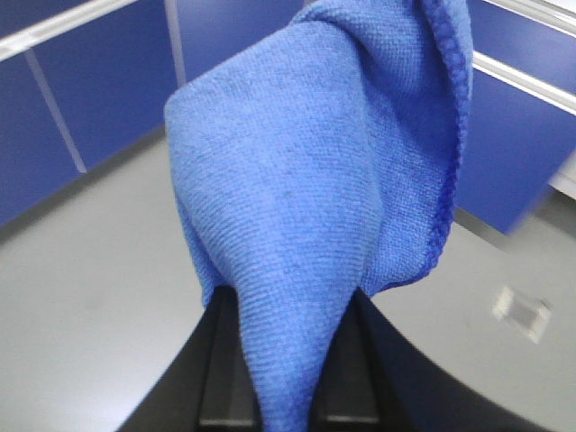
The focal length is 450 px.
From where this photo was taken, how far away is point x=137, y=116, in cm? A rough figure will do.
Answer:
135 centimeters.
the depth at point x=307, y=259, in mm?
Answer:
94 millimeters.
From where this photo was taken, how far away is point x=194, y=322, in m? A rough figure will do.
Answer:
1.14 meters.
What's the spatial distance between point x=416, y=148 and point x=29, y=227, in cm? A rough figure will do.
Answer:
137 centimeters.
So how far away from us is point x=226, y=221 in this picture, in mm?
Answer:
100 millimeters.
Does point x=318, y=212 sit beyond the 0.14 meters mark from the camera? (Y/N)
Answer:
N.
